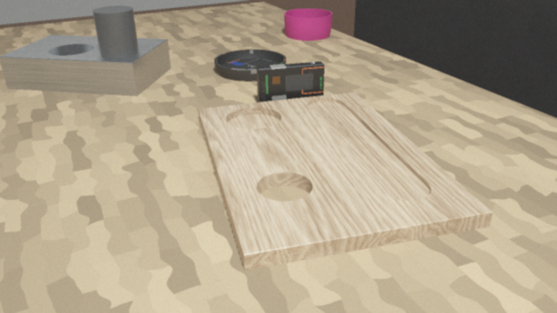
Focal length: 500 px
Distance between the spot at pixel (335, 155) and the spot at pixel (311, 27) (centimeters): 32.3 centimetres
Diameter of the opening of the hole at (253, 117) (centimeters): 4.2 centimetres
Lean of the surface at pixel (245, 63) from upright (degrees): 89°
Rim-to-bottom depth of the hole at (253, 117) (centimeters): 0.6 centimetres
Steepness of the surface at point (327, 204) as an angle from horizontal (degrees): 0°
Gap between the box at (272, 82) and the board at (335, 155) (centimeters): 0.8 centimetres
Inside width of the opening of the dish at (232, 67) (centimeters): 6.8 centimetres
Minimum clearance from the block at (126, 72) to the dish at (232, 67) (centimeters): 4.8 centimetres
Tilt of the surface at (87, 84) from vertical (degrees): 0°
